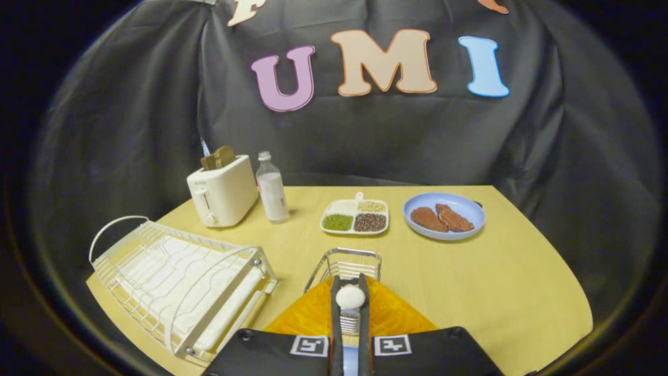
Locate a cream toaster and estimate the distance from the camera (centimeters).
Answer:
(221,191), 49.1 centimeters

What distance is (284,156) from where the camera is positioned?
891 millimetres

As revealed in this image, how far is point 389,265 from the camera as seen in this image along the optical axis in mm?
342

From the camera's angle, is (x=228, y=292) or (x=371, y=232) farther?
(x=371, y=232)

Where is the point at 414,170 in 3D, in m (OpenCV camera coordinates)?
(0.289, -0.072, 0.733)

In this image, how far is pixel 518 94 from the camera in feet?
1.575

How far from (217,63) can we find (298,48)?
487 mm

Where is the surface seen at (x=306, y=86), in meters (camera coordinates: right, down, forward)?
(-0.114, -0.451, 0.748)

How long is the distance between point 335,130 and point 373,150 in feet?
0.548

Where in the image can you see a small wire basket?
(348, 258)

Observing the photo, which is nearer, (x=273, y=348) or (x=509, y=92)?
(x=273, y=348)

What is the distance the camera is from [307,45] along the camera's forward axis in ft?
2.219

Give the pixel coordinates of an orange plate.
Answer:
(397, 314)

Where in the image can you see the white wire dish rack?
(181,281)

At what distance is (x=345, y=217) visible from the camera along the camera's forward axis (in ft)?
1.615

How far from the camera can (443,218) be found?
0.427 meters

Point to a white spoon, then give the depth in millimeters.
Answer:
(350, 296), 100 millimeters

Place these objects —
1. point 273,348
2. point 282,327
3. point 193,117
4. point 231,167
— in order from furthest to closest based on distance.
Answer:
point 193,117, point 231,167, point 282,327, point 273,348

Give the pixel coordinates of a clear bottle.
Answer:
[271, 189]

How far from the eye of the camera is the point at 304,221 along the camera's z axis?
52.0 centimetres

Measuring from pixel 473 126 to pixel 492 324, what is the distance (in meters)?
0.682

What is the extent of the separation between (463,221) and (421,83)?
0.547 meters

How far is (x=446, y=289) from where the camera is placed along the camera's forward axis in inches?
10.29
